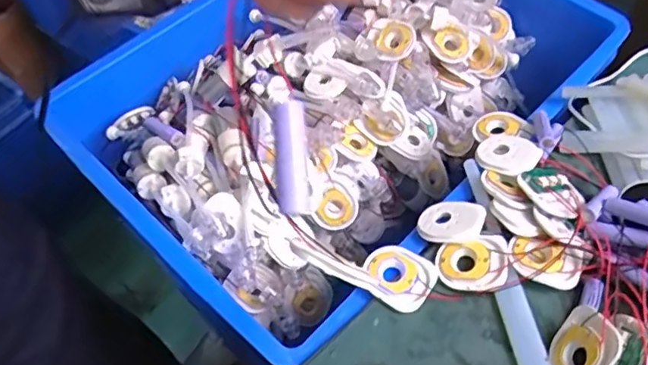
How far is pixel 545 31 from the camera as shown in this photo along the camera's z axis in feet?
2.40

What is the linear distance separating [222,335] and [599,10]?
32.22 inches

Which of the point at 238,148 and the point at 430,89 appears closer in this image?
the point at 238,148

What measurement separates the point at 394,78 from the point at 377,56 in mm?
34

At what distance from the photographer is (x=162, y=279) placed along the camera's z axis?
4.350 ft

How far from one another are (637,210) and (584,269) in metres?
0.06

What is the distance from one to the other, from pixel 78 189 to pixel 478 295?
1.10 meters

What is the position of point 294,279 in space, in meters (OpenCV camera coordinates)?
(-0.030, 0.100, 0.615)

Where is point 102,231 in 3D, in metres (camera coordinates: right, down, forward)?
(-0.476, 0.104, 1.317)

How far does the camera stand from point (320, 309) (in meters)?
0.71

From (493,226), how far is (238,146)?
0.843 ft

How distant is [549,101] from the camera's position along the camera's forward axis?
1.914 feet

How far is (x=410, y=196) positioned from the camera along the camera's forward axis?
0.71 meters

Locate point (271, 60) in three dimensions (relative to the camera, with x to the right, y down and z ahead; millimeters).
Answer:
(-56, -132, 628)

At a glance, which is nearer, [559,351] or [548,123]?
[559,351]

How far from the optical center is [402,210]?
0.72 metres

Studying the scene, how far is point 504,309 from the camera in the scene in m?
0.45

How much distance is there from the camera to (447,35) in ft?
2.18

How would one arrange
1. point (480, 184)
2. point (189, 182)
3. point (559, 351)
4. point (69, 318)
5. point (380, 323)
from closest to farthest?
point (559, 351)
point (380, 323)
point (480, 184)
point (189, 182)
point (69, 318)

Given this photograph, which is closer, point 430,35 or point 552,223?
point 552,223

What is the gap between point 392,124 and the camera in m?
0.62

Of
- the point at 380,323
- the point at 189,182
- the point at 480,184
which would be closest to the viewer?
the point at 380,323

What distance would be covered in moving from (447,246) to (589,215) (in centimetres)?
12.0
